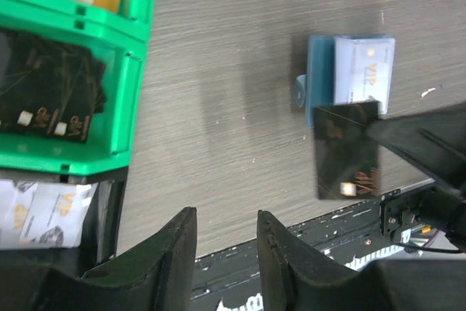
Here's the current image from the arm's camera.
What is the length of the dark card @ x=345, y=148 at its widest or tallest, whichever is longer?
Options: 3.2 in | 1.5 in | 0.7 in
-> 3.2 in
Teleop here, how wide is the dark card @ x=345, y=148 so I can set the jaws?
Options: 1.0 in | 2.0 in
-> 2.0 in
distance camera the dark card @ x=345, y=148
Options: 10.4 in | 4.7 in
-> 10.4 in
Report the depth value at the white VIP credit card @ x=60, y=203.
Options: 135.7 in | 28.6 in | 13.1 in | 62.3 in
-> 13.1 in
